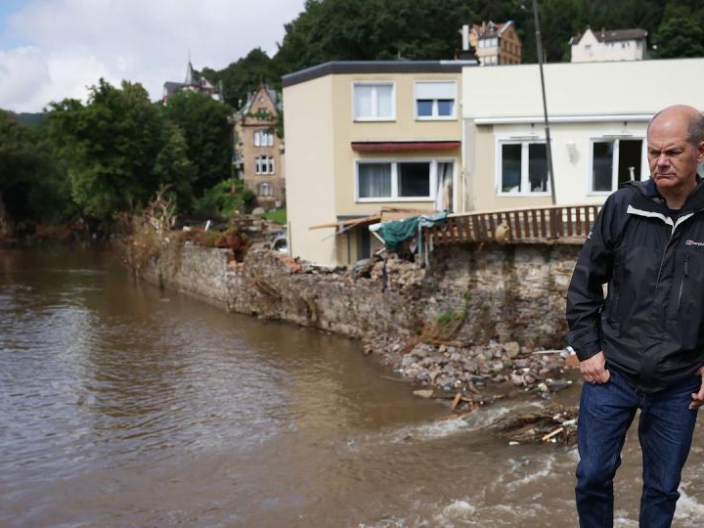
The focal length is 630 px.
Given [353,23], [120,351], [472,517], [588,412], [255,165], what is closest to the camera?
[588,412]

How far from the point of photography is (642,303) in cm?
314

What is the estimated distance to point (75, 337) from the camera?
63.9ft

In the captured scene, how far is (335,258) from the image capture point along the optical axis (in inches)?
816

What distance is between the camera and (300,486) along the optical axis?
9401 millimetres

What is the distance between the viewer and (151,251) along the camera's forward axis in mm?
29021

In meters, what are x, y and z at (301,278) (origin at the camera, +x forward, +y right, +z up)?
(19.55, -1.58, -0.44)

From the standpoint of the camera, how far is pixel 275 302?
20.5 meters

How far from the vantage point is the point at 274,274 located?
20.5 m

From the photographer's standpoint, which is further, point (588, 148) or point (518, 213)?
point (588, 148)

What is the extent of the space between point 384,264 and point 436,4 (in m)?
41.4

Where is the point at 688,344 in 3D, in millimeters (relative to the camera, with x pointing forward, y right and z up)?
(3080, 1649, -395)

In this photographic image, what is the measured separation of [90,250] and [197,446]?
3749 centimetres

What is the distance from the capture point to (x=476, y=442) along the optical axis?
34.7 feet

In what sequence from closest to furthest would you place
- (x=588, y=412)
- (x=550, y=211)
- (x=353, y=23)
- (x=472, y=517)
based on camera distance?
(x=588, y=412) → (x=472, y=517) → (x=550, y=211) → (x=353, y=23)

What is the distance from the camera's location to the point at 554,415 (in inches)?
426

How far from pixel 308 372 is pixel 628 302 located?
497 inches

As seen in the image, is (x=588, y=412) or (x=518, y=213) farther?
(x=518, y=213)

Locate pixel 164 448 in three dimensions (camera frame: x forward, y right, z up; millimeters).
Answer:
(11193, -3356, -3302)

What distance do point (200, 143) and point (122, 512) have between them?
190 feet

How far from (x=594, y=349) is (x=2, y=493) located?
992 cm

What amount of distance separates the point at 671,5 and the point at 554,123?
7423 cm
